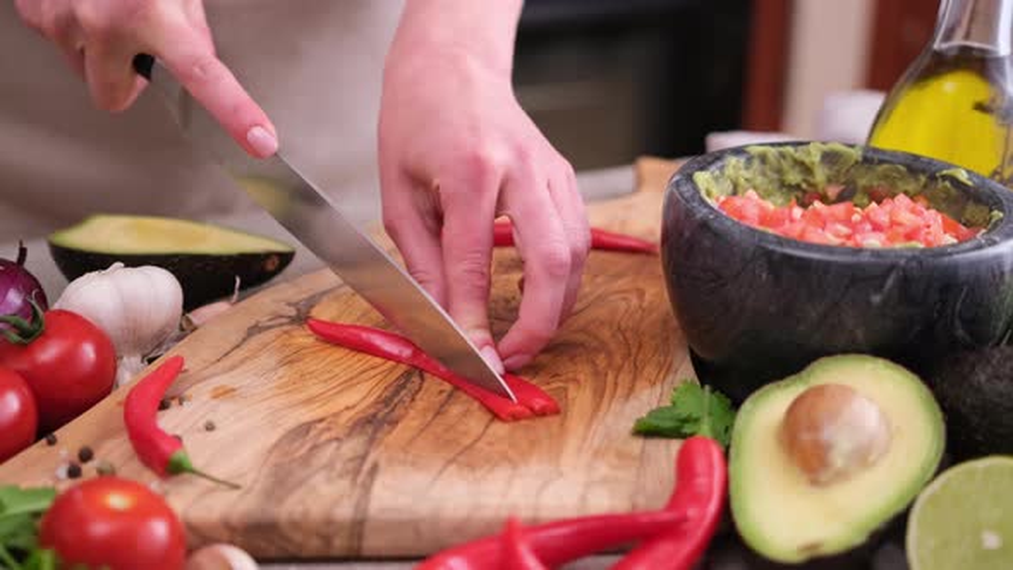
Check the length of the avocado half at pixel (172, 253). (Unit: cm) Just the number.
=> 10.4
Distance from the green herb sprig at pixel (691, 414) to the knife at pixel (327, 236) in cm? Just the number.
=> 15.9
How big is the red chili pepper at pixel (433, 366) along its longest side in cm? Just the number.
=> 10.4
